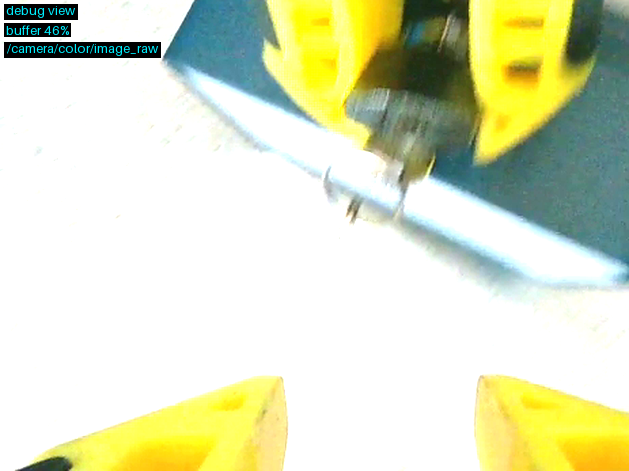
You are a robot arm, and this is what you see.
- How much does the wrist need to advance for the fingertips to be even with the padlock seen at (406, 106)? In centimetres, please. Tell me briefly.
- Approximately 4.6 cm.
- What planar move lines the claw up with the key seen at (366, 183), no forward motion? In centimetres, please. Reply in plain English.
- 0.3 cm left and 2.2 cm up in the end effector's frame.
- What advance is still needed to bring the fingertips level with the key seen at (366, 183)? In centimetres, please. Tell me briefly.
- 4.5 cm in the pointing direction.
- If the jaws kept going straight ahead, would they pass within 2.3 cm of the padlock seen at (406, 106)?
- Nope
